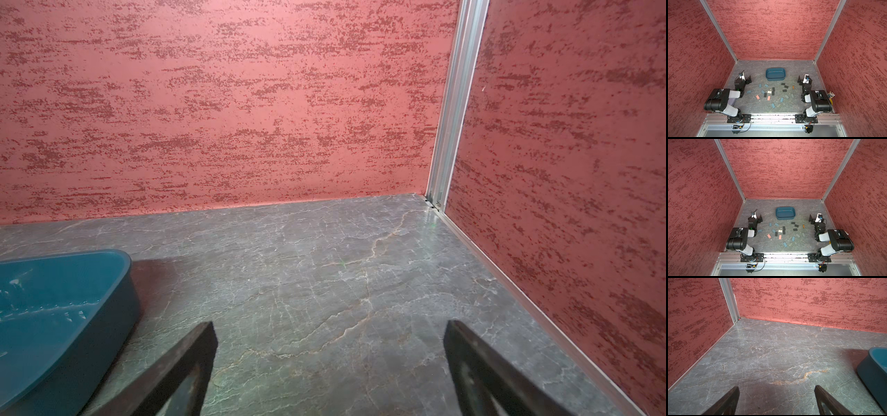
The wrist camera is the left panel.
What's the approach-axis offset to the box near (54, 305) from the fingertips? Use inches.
Around 5.2 inches
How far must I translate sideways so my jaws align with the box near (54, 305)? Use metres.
Left by 0.330 metres
